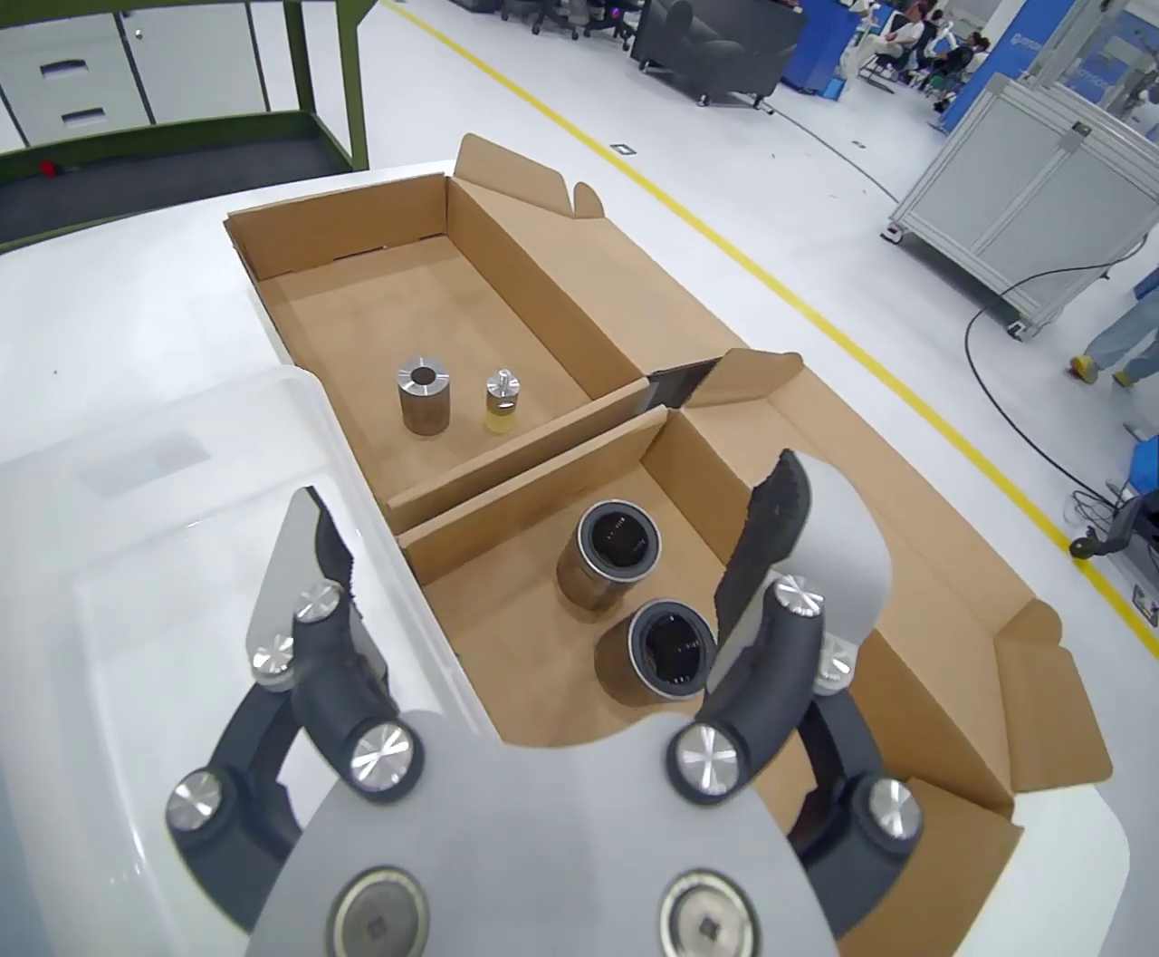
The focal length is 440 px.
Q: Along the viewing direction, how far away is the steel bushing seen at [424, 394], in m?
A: 0.314 metres.
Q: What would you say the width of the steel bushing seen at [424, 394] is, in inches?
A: 1.4 inches.
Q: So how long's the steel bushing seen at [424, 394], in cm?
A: 6.0 centimetres.
